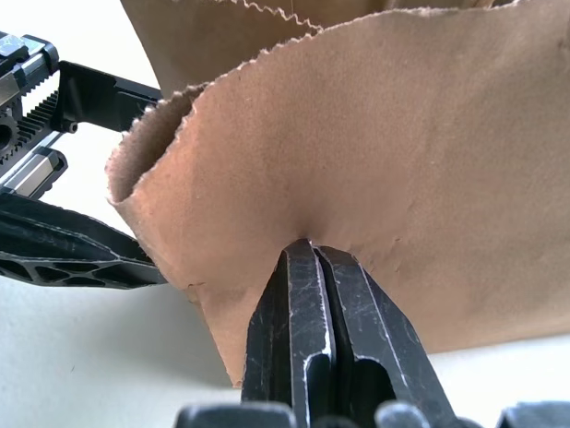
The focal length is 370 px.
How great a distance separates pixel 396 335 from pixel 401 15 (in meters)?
0.057

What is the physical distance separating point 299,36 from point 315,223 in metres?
0.045

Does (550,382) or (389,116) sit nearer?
(389,116)

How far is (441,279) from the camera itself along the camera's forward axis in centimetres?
11.4

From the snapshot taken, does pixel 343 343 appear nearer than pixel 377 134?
Yes

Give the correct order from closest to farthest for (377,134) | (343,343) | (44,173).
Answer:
1. (343,343)
2. (377,134)
3. (44,173)

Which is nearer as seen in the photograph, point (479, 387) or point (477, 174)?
point (477, 174)

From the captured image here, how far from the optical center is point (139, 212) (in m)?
0.067

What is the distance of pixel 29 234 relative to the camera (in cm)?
9.5

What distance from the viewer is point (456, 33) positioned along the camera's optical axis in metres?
0.069

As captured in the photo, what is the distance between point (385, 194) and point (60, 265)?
8.9cm

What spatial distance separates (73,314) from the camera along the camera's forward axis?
0.165 metres

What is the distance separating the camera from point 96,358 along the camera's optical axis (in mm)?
154

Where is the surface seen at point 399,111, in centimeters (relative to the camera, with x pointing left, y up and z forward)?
(-2.5, 2.2, 7.8)

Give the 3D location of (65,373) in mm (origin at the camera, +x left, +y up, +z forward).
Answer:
(92, -67, 151)

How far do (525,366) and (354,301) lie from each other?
5.00 inches

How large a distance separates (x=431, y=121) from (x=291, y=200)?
3.6cm

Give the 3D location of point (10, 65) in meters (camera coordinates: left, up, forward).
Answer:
(0.085, 0.046, 0.111)

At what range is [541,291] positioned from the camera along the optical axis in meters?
0.119

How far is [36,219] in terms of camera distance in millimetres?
96

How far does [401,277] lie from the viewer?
0.374 ft

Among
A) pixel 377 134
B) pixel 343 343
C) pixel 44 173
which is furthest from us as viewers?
pixel 44 173

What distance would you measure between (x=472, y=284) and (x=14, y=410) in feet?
0.591
